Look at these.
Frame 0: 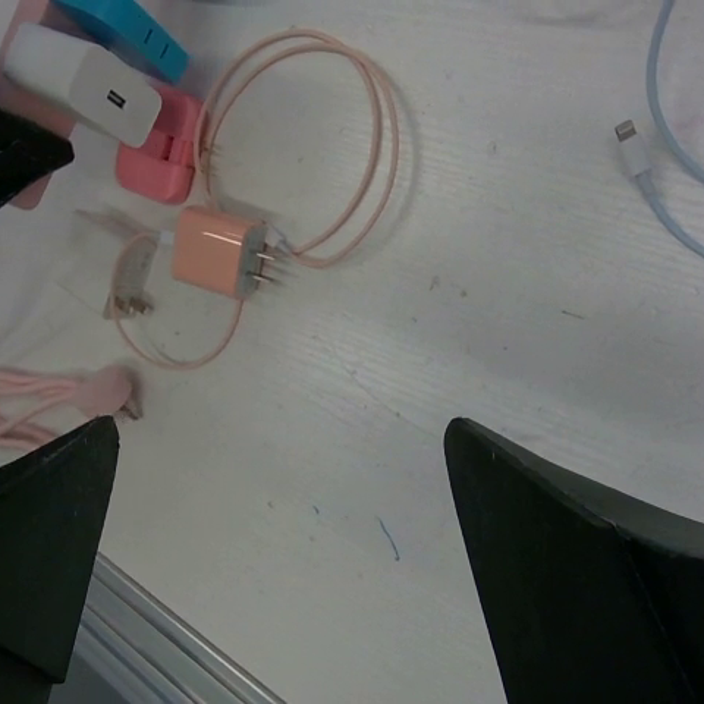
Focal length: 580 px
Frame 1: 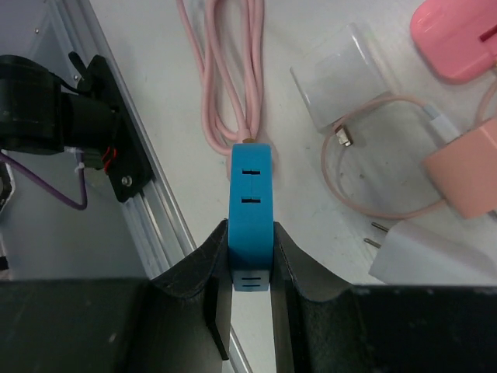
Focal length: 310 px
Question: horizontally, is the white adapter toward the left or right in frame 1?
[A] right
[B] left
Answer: [A] right

